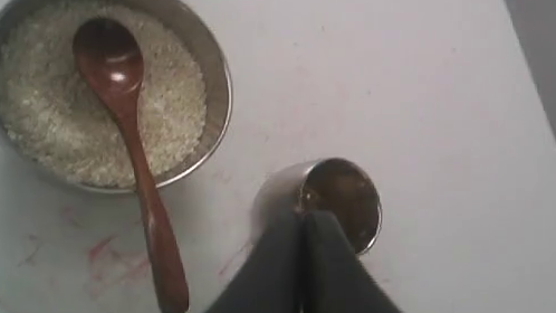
Input: What is the forward (approach-axis) distance from the jaw tips to the cup seen at 344,193?
A. 40.5 centimeters
B. 25.8 centimeters
Output: B
Input: how far left-right is the cup seen at 344,193 relative to the hand
A. left: 3.0 centimeters
B. right: 3.0 centimeters
Output: B
Input: how much distance between gripper fingers and the rice seen at 48,108
A. 9.2 centimeters
B. 25.0 centimeters
C. 15.2 centimeters
Output: B
